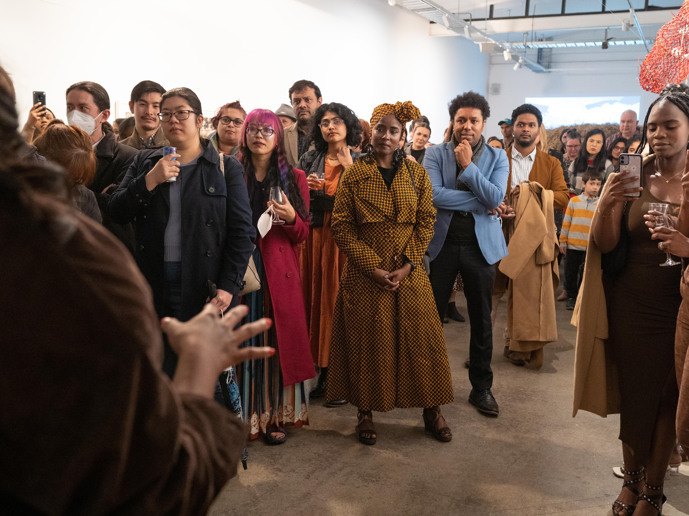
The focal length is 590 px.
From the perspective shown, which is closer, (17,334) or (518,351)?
(17,334)

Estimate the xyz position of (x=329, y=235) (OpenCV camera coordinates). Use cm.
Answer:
(-9, -14, 355)

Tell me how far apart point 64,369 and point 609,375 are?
2364mm

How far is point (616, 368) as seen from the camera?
2.46 m

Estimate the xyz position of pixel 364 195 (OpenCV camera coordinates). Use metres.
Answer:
(0.10, -0.31, 2.93)

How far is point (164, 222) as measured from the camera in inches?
95.0

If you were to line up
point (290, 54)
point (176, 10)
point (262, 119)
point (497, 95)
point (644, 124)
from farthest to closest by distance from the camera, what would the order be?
point (497, 95) > point (290, 54) > point (176, 10) > point (262, 119) > point (644, 124)

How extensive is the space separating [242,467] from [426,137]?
14.8 feet

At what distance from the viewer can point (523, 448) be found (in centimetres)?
298

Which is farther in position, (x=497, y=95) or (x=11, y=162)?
(x=497, y=95)

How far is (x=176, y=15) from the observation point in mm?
6432

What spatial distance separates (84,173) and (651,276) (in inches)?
88.8

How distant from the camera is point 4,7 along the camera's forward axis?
462 cm

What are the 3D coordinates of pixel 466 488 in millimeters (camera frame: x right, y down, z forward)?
(534, 1014, 2571)

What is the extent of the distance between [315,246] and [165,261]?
128 cm

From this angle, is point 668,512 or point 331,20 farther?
point 331,20

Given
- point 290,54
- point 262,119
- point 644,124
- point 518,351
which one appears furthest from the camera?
point 290,54

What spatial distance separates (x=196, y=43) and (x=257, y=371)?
5033mm

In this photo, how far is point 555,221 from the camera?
6.58 m

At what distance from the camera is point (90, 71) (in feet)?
18.0

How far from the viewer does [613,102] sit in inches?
627

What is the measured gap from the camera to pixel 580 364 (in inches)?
96.1

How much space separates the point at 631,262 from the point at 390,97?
961 centimetres
